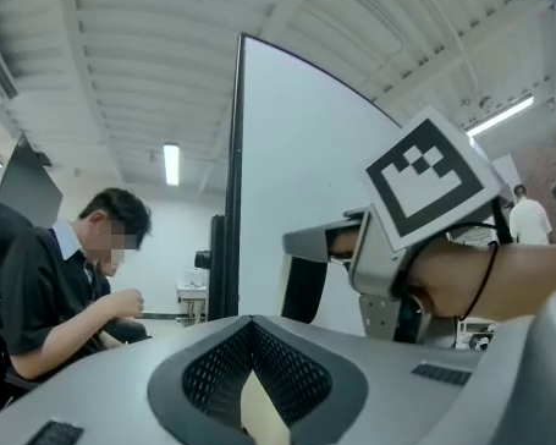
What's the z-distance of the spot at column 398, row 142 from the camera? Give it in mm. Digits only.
99
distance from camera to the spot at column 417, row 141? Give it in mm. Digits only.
90
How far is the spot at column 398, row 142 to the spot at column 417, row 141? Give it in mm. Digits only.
11
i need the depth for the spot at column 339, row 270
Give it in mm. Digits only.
380
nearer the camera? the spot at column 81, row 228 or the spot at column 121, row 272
spot at column 81, row 228
